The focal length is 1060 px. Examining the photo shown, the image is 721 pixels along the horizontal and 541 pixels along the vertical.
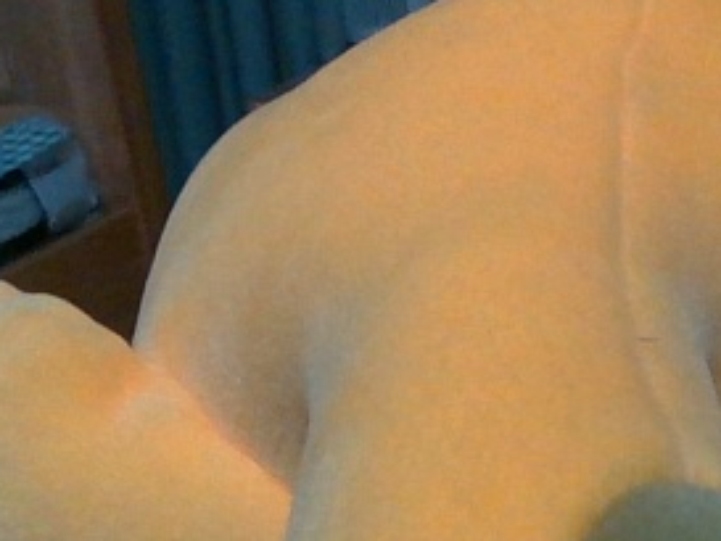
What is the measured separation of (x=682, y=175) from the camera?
106 millimetres

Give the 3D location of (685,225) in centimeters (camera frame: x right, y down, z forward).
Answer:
(3.2, -0.4, 10.2)

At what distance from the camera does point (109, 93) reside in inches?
43.77

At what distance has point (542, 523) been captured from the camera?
66 mm

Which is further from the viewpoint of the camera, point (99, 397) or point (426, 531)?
point (99, 397)

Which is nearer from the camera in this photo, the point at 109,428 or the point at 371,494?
the point at 371,494

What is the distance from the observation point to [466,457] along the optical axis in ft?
0.224

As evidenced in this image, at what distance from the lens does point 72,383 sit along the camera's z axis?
0.404 ft

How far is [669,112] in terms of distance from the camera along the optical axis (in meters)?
0.113

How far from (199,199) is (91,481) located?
3.7 cm

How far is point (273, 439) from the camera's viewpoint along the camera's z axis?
0.113m

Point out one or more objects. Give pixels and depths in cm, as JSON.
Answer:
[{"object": "yellow-orange plush toy", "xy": [558, 370], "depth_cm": 7.3}]

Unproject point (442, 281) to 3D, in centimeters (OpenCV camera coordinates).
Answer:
(0.6, 0.1, 8.2)

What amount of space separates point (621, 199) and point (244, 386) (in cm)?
4.5

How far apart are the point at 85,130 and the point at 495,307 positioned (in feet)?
3.636

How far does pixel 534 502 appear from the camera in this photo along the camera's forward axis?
2.60 inches

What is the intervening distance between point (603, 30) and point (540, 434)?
0.227ft
